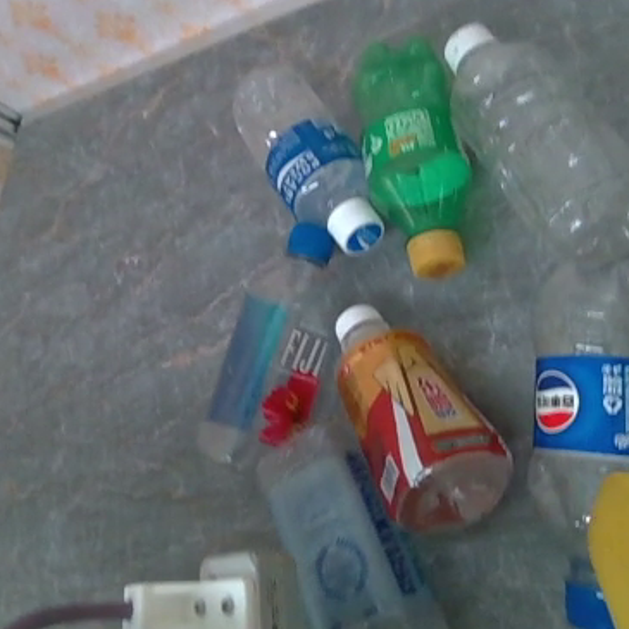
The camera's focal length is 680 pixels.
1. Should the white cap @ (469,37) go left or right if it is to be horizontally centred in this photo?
left
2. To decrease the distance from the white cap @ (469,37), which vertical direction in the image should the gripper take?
up
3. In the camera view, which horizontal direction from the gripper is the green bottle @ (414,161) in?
right
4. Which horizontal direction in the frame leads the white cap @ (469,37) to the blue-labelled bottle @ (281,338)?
left
